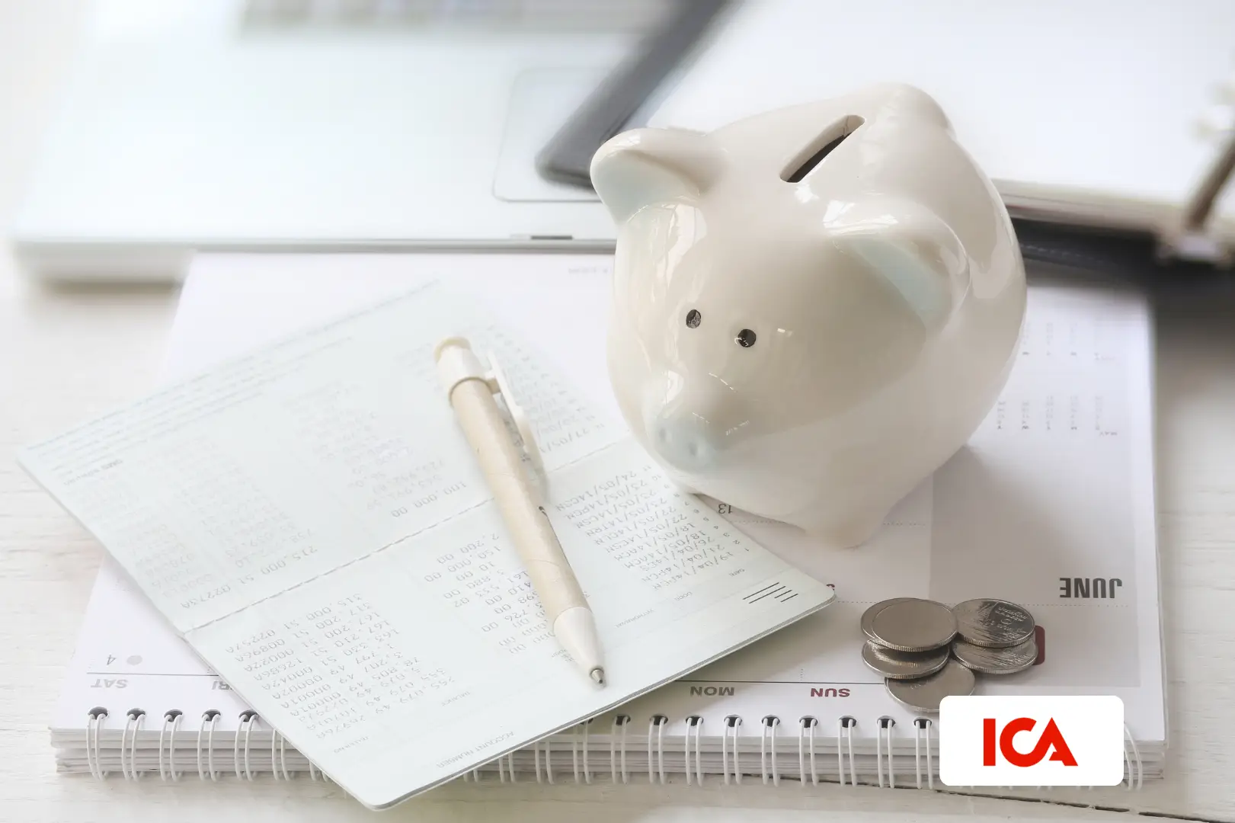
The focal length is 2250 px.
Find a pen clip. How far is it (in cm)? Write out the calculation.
Pixel: (514, 411)
Edge pixels: (487, 355), (542, 471)
Apparent span = sqrt((542 - 487)^2 + (471 - 355)^2) = 128 px
True span ≈ 2.7 cm
Depth = focal length * true span / apparent span = 2250 * 2.7 / 128 = 47.5 cm
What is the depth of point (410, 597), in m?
0.441
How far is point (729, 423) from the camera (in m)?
0.409
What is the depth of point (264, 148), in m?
0.567
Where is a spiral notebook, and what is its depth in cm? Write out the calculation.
Pixel: (795, 679)
Edge pixels: (95, 600), (1150, 532)
Apparent span = sqrt((1150 - 95)^2 + (600 - 532)^2) = 1057 px
True span ≈ 20.7 cm
Depth = focal length * true span / apparent span = 2250 * 20.7 / 1057 = 44.1 cm
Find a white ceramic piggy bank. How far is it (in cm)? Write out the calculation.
Pixel: (811, 304)
Edge pixels: (807, 104), (821, 542)
Apparent span = sqrt((821 - 807)^2 + (542 - 104)^2) = 438 px
True span ≈ 8.1 cm
Depth = focal length * true span / apparent span = 2250 * 8.1 / 438 = 41.6 cm
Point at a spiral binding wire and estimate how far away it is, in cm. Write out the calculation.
Pixel: (545, 750)
Edge pixels: (85, 743), (1137, 757)
Apparent span = sqrt((1137 - 85)^2 + (757 - 743)^2) = 1052 px
True span ≈ 19.5 cm
Depth = focal length * true span / apparent span = 2250 * 19.5 / 1052 = 41.7 cm
